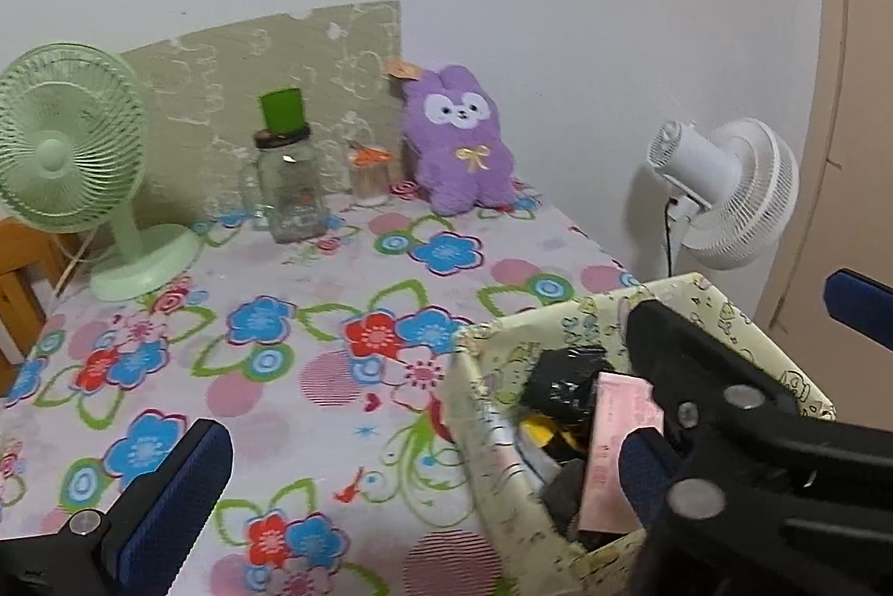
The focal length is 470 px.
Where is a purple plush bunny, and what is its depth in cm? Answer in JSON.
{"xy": [449, 124], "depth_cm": 58.6}
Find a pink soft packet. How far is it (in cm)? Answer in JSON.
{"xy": [626, 405], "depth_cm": 23.7}
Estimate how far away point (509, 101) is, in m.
0.70
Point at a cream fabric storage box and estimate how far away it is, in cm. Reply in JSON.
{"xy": [554, 574], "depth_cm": 15.4}
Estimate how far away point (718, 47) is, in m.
0.72
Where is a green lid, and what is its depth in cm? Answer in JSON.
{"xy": [285, 103], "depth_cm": 49.3}
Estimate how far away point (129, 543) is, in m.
0.06
